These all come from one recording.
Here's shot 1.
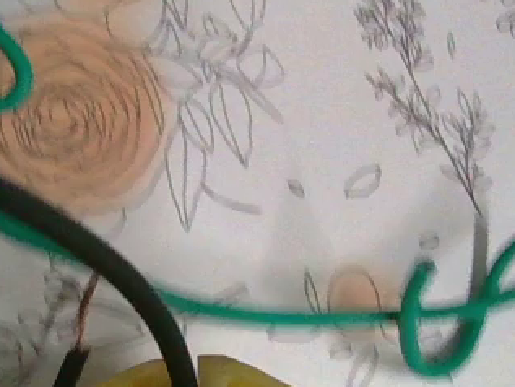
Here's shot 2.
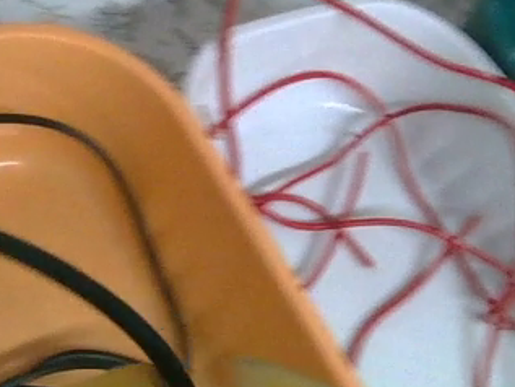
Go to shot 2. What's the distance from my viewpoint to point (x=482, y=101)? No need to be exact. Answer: In camera coordinates, point (x=482, y=101) has a depth of 30 cm.
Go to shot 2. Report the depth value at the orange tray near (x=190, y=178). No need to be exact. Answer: The orange tray near (x=190, y=178) is at a depth of 20 cm.
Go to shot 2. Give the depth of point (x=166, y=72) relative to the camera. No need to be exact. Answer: From the lens, point (x=166, y=72) is about 29 cm away.
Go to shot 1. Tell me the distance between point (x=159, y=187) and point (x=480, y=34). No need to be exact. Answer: Between point (x=159, y=187) and point (x=480, y=34), the distance is 9 cm.
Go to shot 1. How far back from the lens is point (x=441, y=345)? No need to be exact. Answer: Seen from the camera, point (x=441, y=345) lies at a depth of 13 cm.
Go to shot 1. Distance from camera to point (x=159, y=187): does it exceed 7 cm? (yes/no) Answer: Yes
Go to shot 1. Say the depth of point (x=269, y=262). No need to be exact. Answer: Point (x=269, y=262) sits 12 cm from the camera.
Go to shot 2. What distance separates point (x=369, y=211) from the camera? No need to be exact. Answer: The camera sees point (x=369, y=211) at a depth of 30 cm.
